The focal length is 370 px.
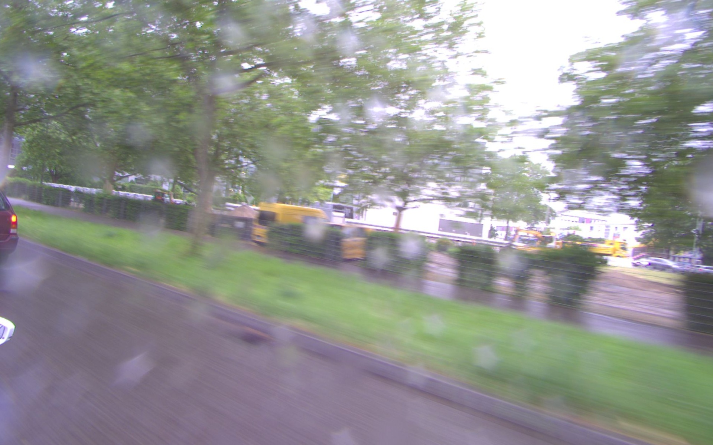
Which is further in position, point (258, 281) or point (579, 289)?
point (579, 289)

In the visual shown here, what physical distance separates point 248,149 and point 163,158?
515 centimetres

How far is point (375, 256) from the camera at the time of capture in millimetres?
14722

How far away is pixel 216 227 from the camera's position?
73.6 ft

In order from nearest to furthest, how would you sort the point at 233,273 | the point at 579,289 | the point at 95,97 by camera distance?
the point at 233,273 < the point at 579,289 < the point at 95,97

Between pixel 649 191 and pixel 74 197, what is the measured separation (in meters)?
36.4

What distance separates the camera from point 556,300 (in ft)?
37.3

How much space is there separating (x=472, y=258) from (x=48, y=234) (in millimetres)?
12591

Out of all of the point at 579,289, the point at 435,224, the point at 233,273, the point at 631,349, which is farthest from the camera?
the point at 435,224

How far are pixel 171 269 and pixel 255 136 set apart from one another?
48.7 ft

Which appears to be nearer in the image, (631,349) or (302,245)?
(631,349)

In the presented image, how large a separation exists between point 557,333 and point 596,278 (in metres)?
5.11

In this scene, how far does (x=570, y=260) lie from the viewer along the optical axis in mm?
11117

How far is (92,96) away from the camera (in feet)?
57.0

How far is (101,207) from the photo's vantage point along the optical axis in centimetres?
2659

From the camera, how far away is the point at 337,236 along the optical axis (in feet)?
52.2

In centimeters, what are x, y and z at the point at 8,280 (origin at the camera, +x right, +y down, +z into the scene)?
(-508, 67, 532)

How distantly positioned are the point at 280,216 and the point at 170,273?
12.1m

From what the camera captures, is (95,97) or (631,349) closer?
(631,349)

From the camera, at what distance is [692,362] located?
553cm

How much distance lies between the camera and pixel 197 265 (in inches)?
323

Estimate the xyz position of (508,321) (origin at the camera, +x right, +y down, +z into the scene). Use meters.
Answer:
(2.88, 1.64, 7.03)

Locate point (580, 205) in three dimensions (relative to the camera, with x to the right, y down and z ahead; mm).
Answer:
(8908, -1017, 14663)
